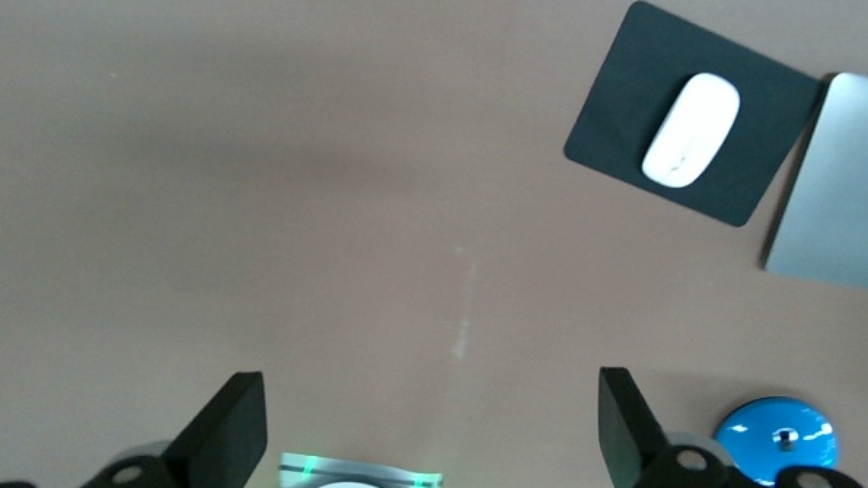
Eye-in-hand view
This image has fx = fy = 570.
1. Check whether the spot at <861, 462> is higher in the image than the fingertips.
No
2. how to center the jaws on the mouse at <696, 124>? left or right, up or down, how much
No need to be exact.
Right: 9 inches / up: 3 inches
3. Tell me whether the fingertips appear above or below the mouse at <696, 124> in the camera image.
Below
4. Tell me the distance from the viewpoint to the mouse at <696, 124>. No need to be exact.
20 inches
